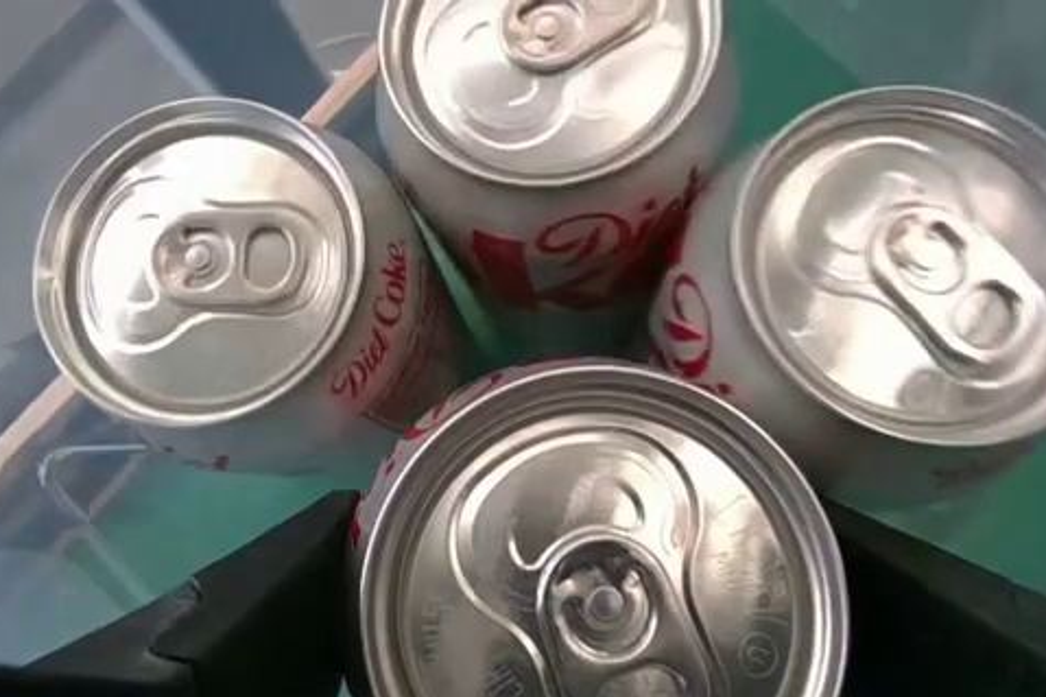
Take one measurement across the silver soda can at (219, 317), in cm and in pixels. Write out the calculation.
Actual size ≈ 5.4 cm
Opposite edges: (117, 414), (376, 170)
Apparent size = sqrt((376 - 117)^2 + (414 - 170)^2) = 356 px
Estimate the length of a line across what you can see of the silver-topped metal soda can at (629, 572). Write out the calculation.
Actual size ≈ 5.5 cm
Opposite edges: (361, 575), (841, 571)
Apparent size = sqrt((841 - 361)^2 + (575 - 571)^2) = 480 px
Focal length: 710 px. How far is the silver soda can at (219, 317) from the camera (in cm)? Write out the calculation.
Distance = focal length * actual size / apparent size = 710 * 5.4 / 356 = 10.8 cm
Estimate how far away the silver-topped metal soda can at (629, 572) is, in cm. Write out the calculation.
Distance = focal length * actual size / apparent size = 710 * 5.5 / 480 = 8.1 cm
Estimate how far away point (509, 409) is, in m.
0.084
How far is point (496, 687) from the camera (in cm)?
7.8
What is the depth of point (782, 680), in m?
0.078
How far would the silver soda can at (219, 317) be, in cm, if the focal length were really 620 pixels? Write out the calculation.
Distance = focal length * actual size / apparent size = 620 * 5.4 / 356 = 9.4 cm
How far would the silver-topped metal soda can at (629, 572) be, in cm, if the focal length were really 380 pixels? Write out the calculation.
Distance = focal length * actual size / apparent size = 380 * 5.5 / 480 = 4.4 cm
